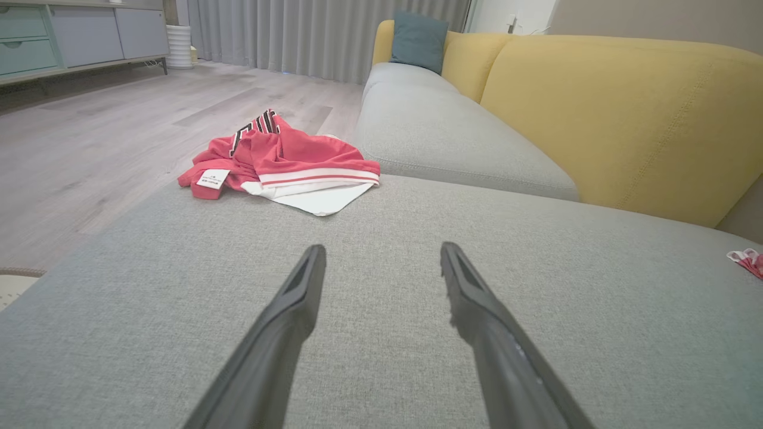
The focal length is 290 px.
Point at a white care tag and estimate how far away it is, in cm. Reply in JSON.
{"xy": [213, 177], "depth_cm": 33.2}
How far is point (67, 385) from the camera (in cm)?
16.2
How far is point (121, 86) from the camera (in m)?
1.95
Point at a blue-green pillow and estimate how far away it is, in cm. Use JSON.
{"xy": [419, 30], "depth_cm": 238.4}
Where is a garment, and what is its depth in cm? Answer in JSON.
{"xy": [284, 162], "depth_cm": 35.5}
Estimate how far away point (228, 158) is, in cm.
37.1
